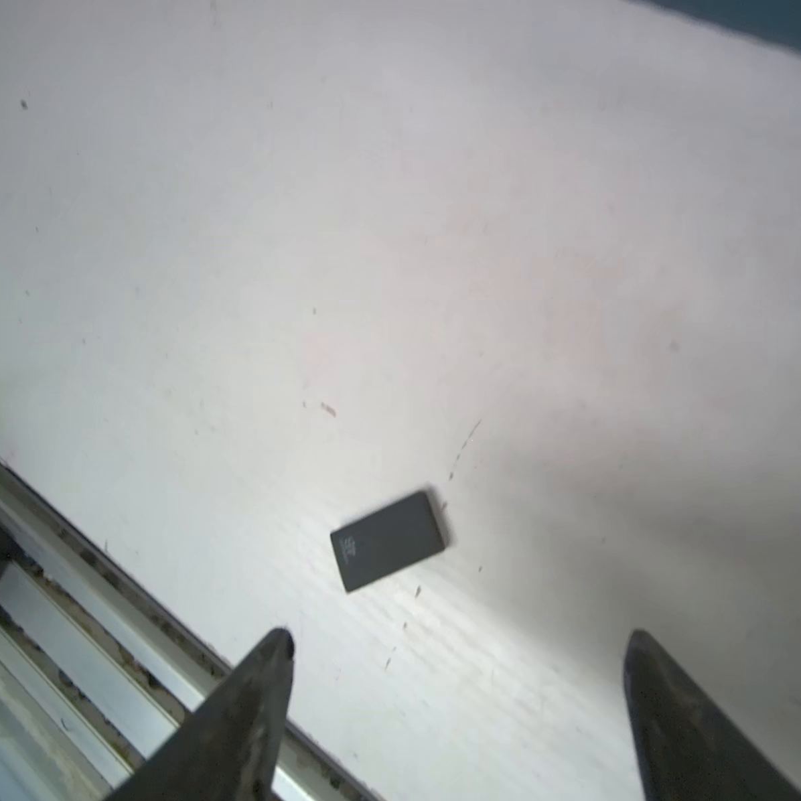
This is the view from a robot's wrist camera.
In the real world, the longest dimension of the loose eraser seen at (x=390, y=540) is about 4.6 centimetres.
